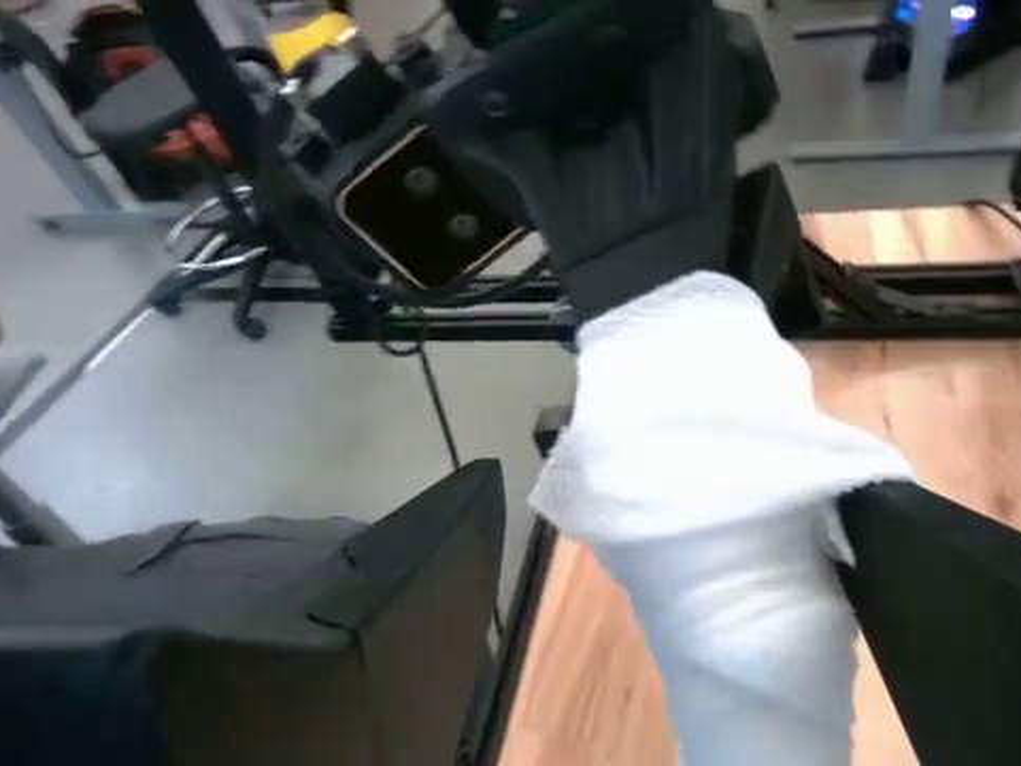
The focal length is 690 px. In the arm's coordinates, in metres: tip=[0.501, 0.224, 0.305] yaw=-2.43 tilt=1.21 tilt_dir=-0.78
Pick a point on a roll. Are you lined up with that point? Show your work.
Roll: at (696, 447)
Going straight down, the gripper lands at: (676, 495)
Error right in the picture: about 0.005 m
Error up in the picture: about -0.007 m (measured in the arm's xy plane; from this camera angle, the point appears above the landing spot)
Picture right, in the arm's axes = (cos(yaw), sin(yaw)) = (cos(-2.43), sin(-2.43)) = (-0.757, -0.653)
Picture up, in the arm's axes = (-sin(yaw), cos(yaw)) = (0.653, -0.757)
Move = error right * picture right + error up * picture up = 0.005 * (-0.757, -0.653) + (-0.007) * (0.653, -0.757) = (-0.008, 0.002) m
New position = tip + move = (0.501, 0.224) + (-0.008, 0.002) = (0.493, 0.226) m
Distance to move = sqrt((-0.008)^2 + 0.002^2) = 0.008 m
Lined up (within 0.02 m)? 0.008 < 0.02, so yes
